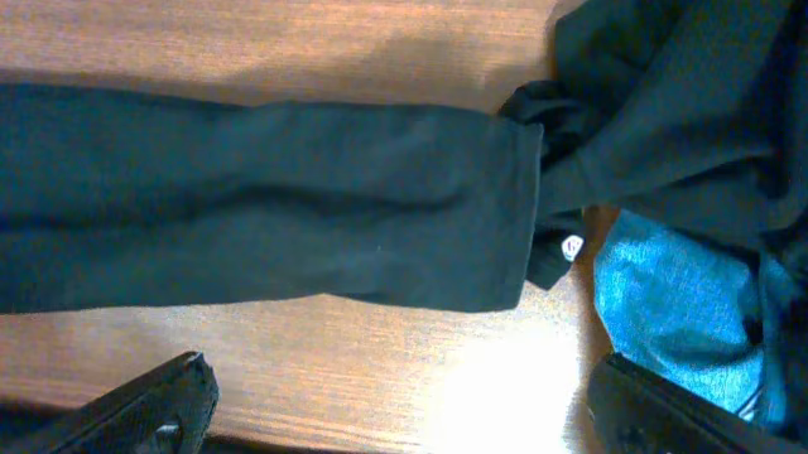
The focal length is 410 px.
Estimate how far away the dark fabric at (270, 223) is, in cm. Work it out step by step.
True size: about 13.2 cm
Opposite edges: (270, 105), (270, 298)
Apparent size = 298 - 105 = 193 px
Distance from the camera = focal length * true size / apparent size = 410 * 13.2 / 193 = 28.0 cm
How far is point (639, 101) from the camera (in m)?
0.23
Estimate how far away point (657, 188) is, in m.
0.24
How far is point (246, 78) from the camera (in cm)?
29.0
